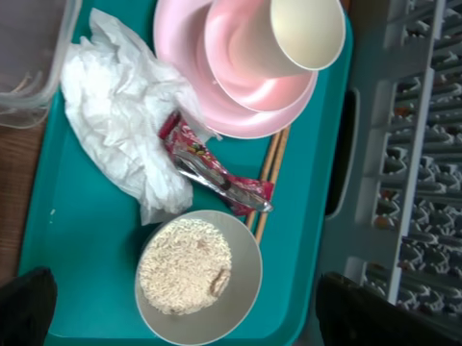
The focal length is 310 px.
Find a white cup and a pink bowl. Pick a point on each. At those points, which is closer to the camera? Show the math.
White cup: pixel (288, 42), depth ≈ 25.5 cm
Pink bowl: pixel (265, 94), depth ≈ 33.2 cm
Depths: 25.5 < 33.2
Closer: white cup
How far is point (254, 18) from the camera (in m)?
0.255
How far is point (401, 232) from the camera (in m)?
0.284
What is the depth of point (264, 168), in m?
0.337
